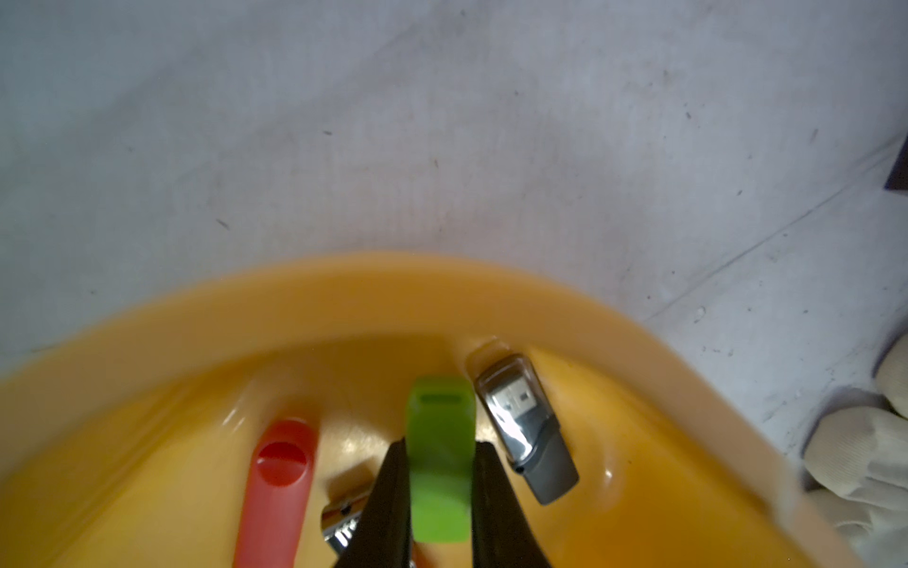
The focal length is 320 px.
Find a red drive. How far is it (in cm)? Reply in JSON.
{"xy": [282, 468], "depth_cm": 9.0}
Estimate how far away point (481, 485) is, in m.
0.078
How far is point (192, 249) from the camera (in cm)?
8.0
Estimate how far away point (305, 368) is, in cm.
9.0
